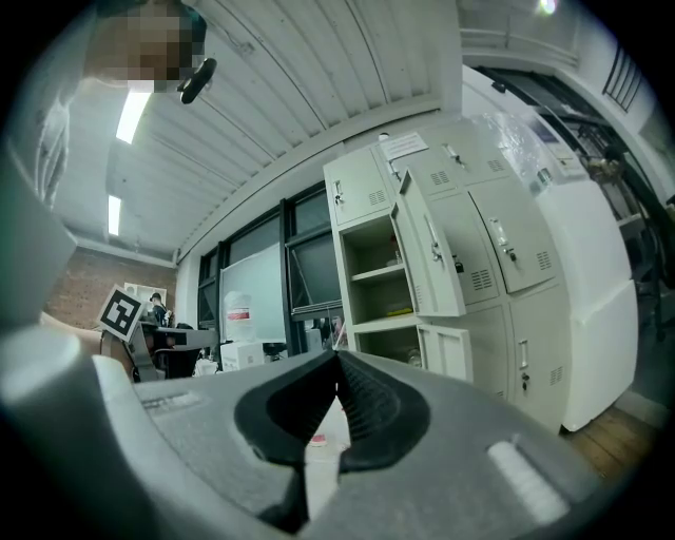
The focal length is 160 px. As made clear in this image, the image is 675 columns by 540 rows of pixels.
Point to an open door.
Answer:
[428, 249]

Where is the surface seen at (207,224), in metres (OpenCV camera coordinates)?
(-2.418, -0.872, 2.394)

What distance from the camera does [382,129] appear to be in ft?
4.21

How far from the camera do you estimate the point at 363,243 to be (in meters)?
0.90

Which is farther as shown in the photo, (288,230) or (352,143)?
(288,230)

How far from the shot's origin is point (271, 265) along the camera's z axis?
1977 millimetres

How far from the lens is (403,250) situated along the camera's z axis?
1.925 ft

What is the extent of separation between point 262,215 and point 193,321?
2638mm

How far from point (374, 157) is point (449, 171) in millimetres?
379

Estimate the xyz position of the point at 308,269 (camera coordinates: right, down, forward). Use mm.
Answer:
(-340, -20, 1799)

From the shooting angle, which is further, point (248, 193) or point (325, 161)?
point (248, 193)

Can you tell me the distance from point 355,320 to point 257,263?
194.3 centimetres

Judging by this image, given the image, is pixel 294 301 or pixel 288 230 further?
pixel 288 230

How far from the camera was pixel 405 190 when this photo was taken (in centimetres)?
46.8

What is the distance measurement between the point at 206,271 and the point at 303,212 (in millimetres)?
2765

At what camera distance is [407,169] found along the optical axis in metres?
0.39

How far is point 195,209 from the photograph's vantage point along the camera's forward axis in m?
2.09

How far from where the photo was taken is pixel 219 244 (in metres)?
2.67
